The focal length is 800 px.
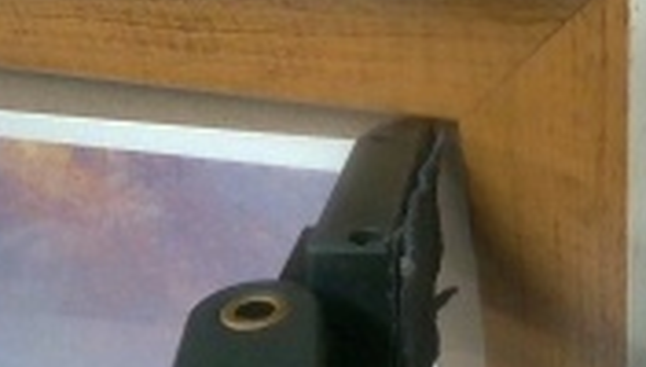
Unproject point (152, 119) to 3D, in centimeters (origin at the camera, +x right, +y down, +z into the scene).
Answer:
(-2.1, -0.8, 10.8)

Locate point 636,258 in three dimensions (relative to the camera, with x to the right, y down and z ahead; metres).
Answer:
(0.034, 0.008, 0.083)

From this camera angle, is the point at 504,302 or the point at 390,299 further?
the point at 504,302

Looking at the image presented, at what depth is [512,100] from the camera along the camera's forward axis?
8.3 centimetres

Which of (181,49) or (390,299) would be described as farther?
(181,49)

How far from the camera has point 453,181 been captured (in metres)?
0.092

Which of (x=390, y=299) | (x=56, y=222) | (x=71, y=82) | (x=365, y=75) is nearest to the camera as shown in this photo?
(x=390, y=299)

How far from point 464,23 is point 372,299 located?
3.0cm

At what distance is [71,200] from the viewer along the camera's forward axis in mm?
139

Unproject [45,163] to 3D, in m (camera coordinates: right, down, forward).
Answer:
(-0.042, -0.003, 0.134)

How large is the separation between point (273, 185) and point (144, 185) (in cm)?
2.5

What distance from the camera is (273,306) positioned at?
71 millimetres

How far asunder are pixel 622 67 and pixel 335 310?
0.035 metres

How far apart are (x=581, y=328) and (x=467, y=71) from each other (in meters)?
0.033

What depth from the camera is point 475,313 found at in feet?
0.326

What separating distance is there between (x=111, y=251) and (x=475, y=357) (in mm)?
71

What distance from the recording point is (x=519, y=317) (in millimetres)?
95

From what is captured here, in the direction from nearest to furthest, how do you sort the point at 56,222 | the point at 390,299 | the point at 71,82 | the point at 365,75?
the point at 390,299
the point at 365,75
the point at 71,82
the point at 56,222

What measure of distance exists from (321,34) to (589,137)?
32 millimetres

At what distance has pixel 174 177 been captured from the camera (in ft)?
0.386

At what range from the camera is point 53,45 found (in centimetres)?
11.2

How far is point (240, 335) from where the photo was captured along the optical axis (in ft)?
0.220

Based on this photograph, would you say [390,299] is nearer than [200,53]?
Yes
